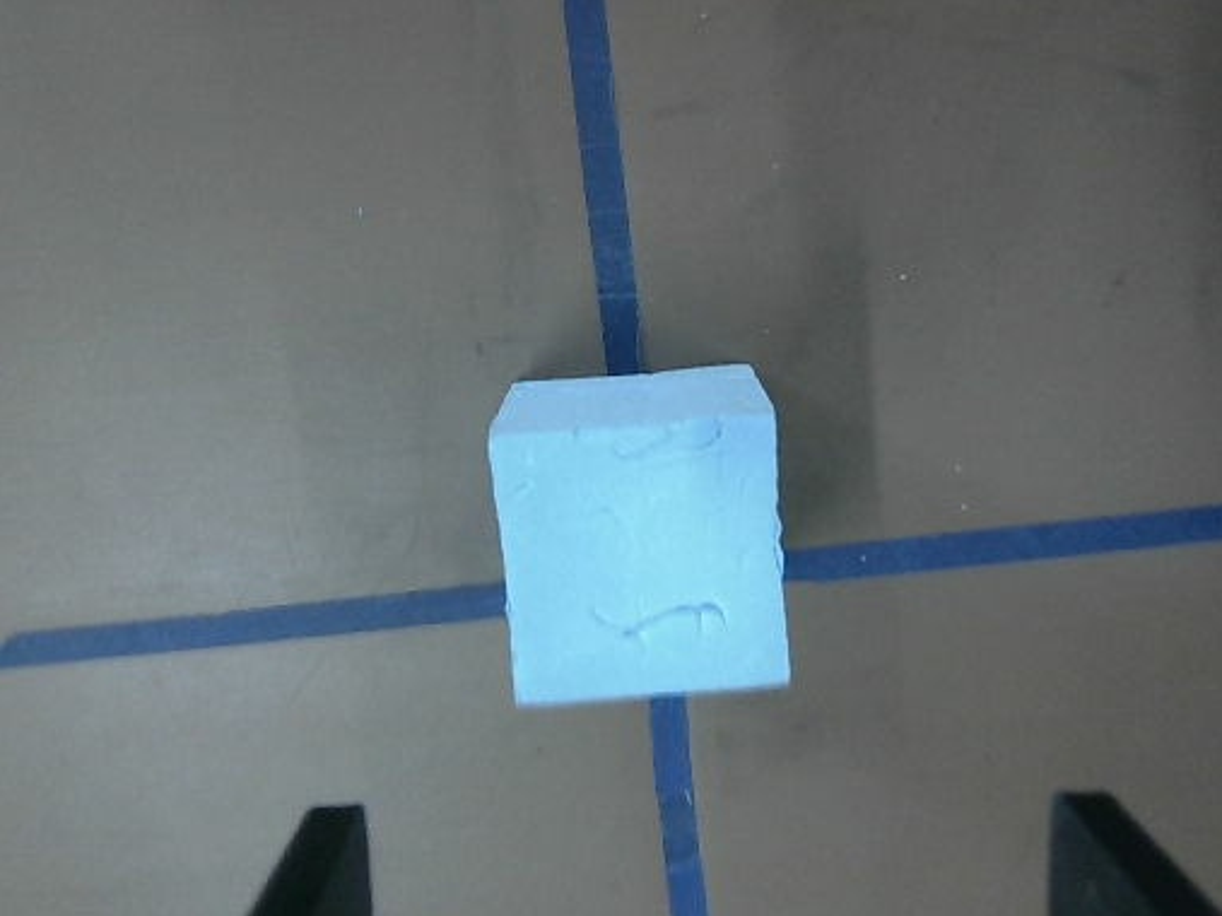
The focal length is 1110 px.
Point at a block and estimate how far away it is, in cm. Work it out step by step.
Position in the image: (632, 480)
Edge pixels: (501, 546), (780, 524)
Span in pixels = √((780 − 501)² + (546 − 524)²) = 280 px
True span ≈ 5.8 cm
Distance = focal length × true span ÷ span in pixels = 1110 × 5.8 ÷ 280 = 23.0 cm
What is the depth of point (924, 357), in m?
0.281
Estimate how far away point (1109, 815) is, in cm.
13.5
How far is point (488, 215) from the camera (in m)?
0.274
